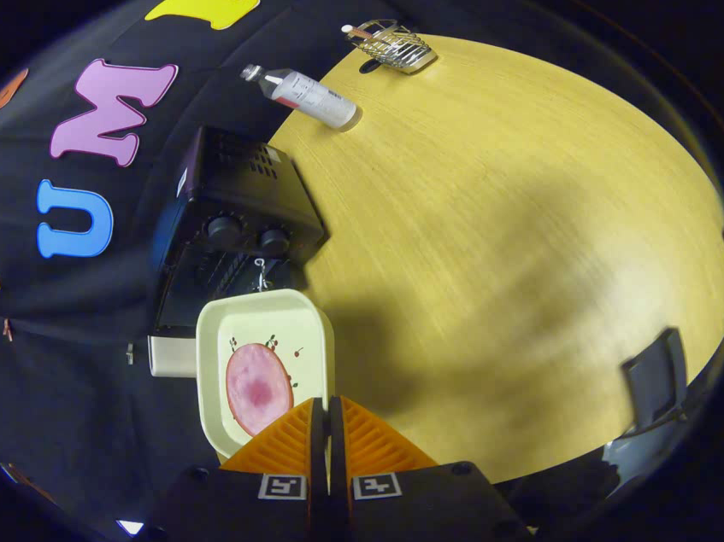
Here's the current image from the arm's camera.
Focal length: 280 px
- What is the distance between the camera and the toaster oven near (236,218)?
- 27.1 centimeters.
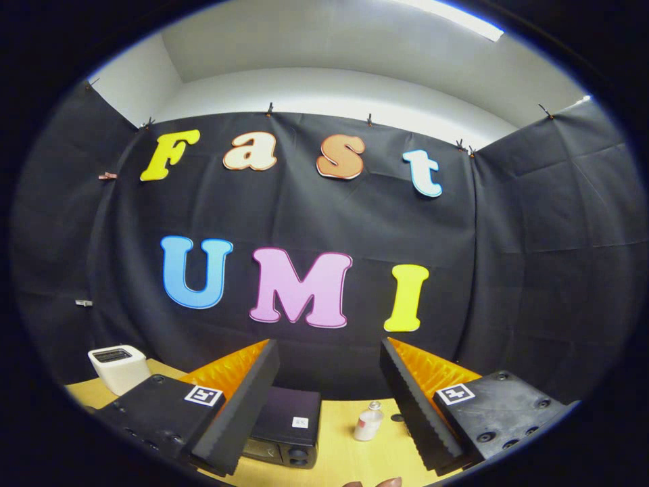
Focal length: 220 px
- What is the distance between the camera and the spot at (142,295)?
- 75.7 centimeters.
